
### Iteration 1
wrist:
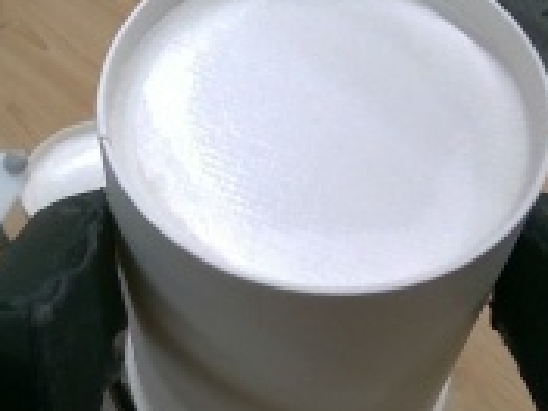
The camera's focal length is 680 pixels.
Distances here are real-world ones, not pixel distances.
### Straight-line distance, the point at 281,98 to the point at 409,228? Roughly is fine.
1 inch.

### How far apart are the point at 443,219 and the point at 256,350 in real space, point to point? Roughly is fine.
1 inch.


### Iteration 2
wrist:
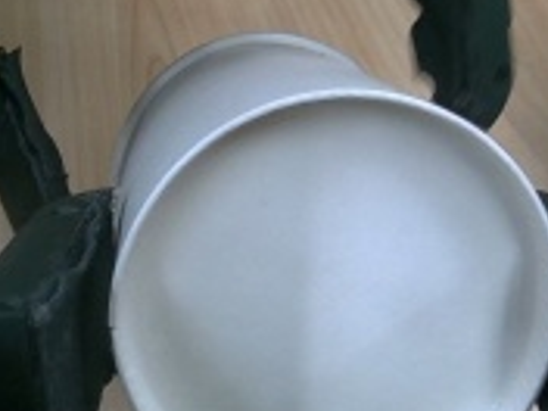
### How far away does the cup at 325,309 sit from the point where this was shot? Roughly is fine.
3 inches.

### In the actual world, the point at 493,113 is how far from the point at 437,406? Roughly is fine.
3 inches.

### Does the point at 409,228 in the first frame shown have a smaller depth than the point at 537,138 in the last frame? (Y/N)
Y.


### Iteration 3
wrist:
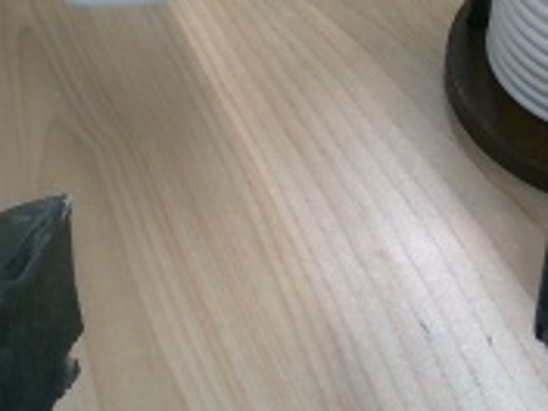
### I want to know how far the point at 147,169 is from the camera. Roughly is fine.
9 inches.

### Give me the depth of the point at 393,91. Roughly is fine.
9 inches.

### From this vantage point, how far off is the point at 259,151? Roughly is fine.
9 inches.

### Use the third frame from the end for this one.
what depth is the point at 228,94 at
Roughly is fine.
3 inches.

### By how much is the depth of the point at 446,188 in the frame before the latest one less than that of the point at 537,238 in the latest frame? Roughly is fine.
5 inches.

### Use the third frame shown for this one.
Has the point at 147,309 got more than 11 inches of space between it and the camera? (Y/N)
N.

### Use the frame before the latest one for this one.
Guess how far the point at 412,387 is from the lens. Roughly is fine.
3 inches.

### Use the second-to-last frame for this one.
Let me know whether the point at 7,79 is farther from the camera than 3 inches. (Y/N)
Y.

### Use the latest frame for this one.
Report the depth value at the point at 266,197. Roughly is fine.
9 inches.

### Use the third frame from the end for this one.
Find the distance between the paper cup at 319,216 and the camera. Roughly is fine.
3 inches.

